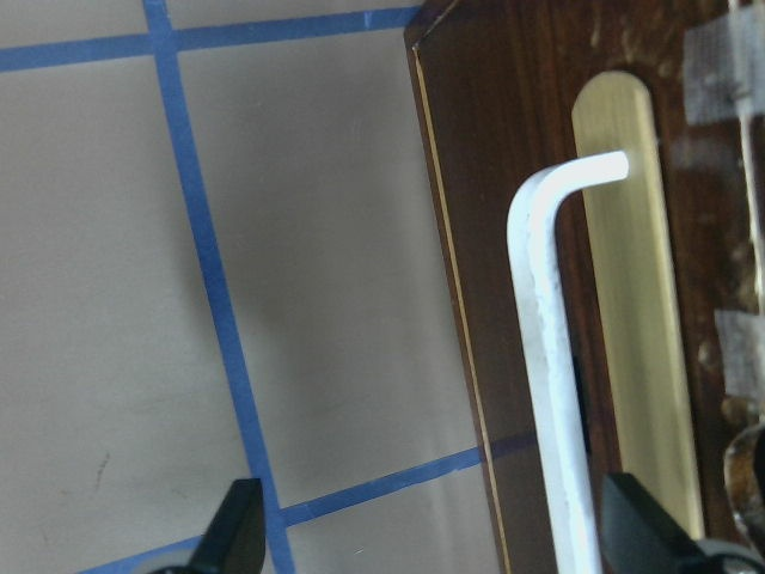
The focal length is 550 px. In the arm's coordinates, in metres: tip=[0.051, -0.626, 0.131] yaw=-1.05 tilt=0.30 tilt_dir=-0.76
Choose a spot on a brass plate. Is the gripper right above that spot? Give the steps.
Brass plate: pixel (634, 300)
Spot straight below the gripper: (336, 392)
Error right in the picture ≈ 0.055 m
Error up in the picture ≈ 0.054 m
Picture right, in the arm's axes = (cos(yaw), sin(yaw)) = (cos(-1.05), sin(-1.05)) = (0.498, -0.867)
Picture up, in the arm's axes = (-sin(yaw), cos(yaw)) = (0.867, 0.498)
Move = error right * picture right + error up * picture up = 0.055 * (0.498, -0.867) + 0.054 * (0.867, 0.498) = (0.074, -0.021) m
New position = tip + move = (0.051, -0.626) + (0.074, -0.021) = (0.125, -0.647) m
Length of the move = sqrt(0.074^2 + (-0.021)^2) = 0.077 m
Lined up (within 0.02 m)? 0.077 >= 0.02, so no
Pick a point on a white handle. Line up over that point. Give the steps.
White handle: pixel (542, 358)
Spot straight below the gripper: (336, 392)
Error right in the picture ≈ 0.026 m
Error up in the picture ≈ 0.039 m
Picture right, in the arm's axes = (cos(yaw), sin(yaw)) = (cos(-1.05), sin(-1.05)) = (0.498, -0.867)
Picture up, in the arm's axes = (-sin(yaw), cos(yaw)) = (0.867, 0.498)
Move = error right * picture right + error up * picture up = 0.026 * (0.498, -0.867) + 0.039 * (0.867, 0.498) = (0.047, -0.003) m
New position = tip + move = (0.051, -0.626) + (0.047, -0.003) = (0.098, -0.629) m
Length of the move = sqrt(0.047^2 + (-0.003)^2) = 0.047 m
Lined up to begin with (within 0.02 m)? 0.047 >= 0.02, so no
